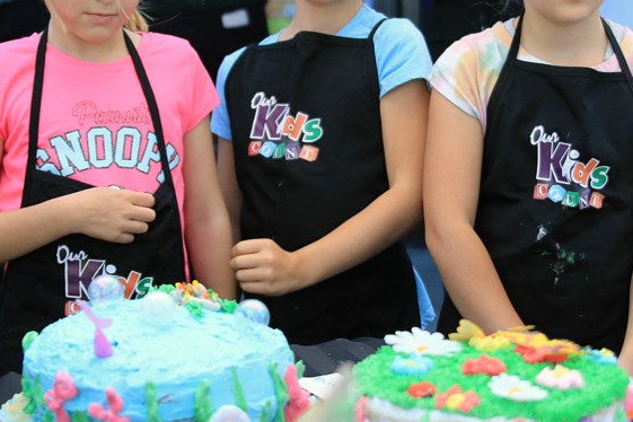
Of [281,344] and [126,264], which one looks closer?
[281,344]

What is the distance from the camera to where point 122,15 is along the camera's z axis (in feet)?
6.99

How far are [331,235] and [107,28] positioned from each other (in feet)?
1.89

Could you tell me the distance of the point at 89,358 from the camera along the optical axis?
5.20ft

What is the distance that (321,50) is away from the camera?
7.83 ft

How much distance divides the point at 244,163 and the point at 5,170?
0.50 m

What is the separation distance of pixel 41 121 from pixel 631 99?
1.07 meters

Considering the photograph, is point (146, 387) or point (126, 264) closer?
point (146, 387)

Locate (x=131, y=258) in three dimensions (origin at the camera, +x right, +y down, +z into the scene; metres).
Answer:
(-0.34, 0.09, 2.14)

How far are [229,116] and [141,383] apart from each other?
1.03 metres

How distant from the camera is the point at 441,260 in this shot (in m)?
2.11

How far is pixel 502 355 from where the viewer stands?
60.2 inches

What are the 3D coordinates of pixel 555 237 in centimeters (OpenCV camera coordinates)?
(43, 5, 210)

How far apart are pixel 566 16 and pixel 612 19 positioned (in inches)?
64.0

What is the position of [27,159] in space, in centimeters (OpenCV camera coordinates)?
(-52, -9, 210)

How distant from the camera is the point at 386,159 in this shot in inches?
92.2

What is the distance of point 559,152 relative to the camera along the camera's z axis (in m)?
2.08

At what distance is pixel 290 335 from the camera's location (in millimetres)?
2432

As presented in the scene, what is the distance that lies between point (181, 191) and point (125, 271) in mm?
197

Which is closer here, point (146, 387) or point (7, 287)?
point (146, 387)

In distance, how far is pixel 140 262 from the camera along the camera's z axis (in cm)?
215
